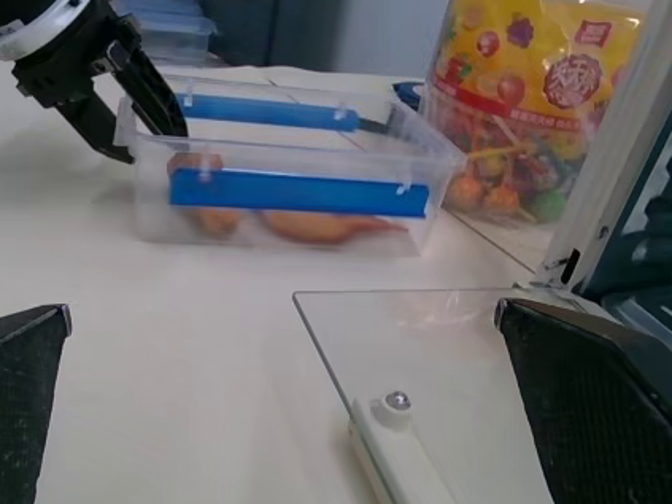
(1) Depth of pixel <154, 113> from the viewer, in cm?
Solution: It's about 35.7 cm away.
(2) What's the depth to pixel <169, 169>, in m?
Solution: Around 0.333 m.
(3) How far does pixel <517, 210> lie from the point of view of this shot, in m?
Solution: The camera is 0.479 m from pixel <517, 210>.
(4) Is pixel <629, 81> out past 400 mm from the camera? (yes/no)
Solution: No
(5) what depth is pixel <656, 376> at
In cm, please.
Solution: Close to 7.3 cm.
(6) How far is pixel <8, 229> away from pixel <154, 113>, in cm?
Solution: About 10.7 cm apart.
